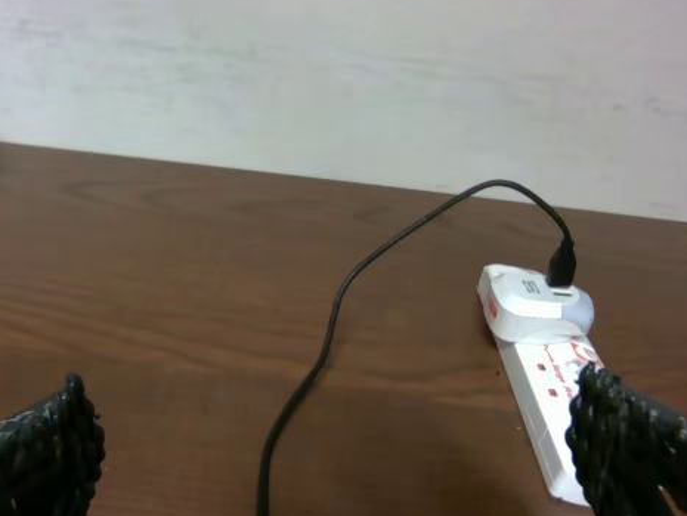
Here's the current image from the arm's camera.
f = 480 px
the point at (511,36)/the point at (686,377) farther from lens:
the point at (511,36)
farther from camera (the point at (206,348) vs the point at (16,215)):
the point at (16,215)
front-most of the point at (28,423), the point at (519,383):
the point at (28,423)
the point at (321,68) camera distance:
21.7 in
